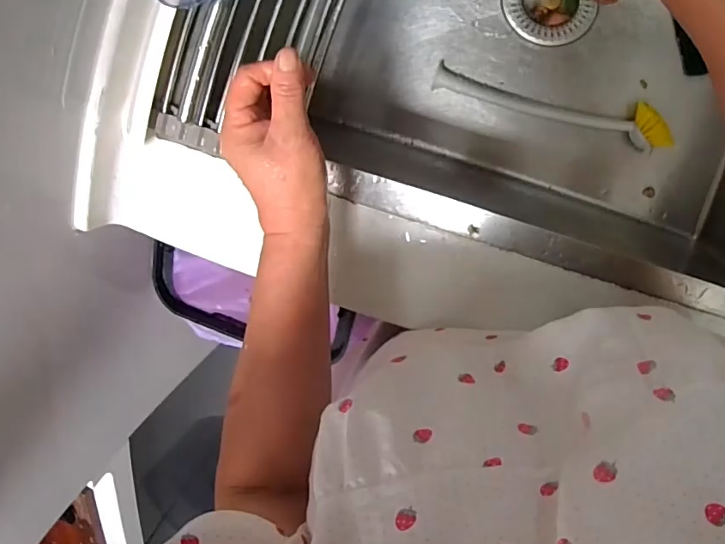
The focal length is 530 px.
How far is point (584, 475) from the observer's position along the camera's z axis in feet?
0.59

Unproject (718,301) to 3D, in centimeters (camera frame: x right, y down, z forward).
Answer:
(29.7, 2.9, 37.4)

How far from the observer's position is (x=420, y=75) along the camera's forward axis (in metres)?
0.58

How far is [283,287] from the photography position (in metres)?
0.33

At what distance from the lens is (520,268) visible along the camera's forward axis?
0.40 m

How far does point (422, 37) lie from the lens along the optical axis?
56.1 cm

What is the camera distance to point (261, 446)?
32.3cm

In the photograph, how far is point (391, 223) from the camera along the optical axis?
1.377 feet

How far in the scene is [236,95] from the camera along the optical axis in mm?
306

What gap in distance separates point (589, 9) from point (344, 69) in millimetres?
294

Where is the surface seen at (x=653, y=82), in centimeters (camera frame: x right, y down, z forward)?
(32.6, -22.2, 51.4)

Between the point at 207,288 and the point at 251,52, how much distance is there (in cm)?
33.5

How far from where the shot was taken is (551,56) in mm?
540

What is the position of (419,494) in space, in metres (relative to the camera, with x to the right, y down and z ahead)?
(0.019, 0.094, 0.211)
